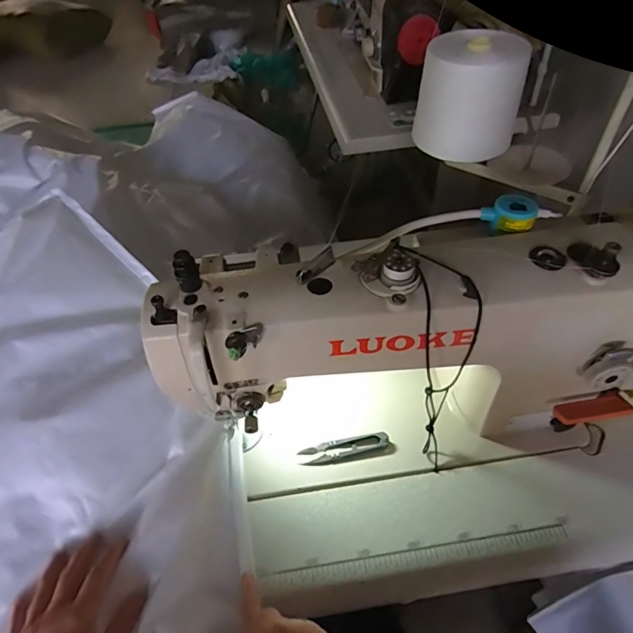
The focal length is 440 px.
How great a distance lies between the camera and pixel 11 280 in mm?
572

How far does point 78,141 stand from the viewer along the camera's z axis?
61.75 inches

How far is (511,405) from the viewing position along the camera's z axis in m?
0.487

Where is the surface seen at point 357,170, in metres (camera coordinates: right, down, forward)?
(0.202, -0.726, 2.202)

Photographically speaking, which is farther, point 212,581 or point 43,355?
point 43,355

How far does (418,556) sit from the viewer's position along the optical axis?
0.434m

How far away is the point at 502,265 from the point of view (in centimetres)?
38.7

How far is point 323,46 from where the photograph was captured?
174.0 cm

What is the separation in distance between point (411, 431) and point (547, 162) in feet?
1.732

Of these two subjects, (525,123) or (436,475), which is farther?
(525,123)

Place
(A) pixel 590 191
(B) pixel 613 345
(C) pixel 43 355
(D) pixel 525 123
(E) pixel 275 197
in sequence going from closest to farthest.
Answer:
(B) pixel 613 345
(C) pixel 43 355
(A) pixel 590 191
(D) pixel 525 123
(E) pixel 275 197

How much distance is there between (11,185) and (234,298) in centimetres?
102.7

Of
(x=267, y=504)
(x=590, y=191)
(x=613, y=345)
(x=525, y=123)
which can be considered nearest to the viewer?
(x=613, y=345)

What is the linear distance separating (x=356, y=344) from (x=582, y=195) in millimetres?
568

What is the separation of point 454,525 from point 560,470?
0.137 metres

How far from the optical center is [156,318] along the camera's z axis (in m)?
0.356

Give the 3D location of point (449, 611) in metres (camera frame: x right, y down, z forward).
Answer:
(0.312, 0.693, 1.039)

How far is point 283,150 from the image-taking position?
1.549m

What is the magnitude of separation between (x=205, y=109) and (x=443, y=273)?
5.175 ft

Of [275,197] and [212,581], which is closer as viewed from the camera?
[212,581]

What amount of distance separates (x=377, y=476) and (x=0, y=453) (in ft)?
1.339

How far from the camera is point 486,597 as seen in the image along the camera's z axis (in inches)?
40.04

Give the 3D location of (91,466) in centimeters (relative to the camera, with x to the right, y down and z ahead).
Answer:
(-24.2, 16.1, 47.8)
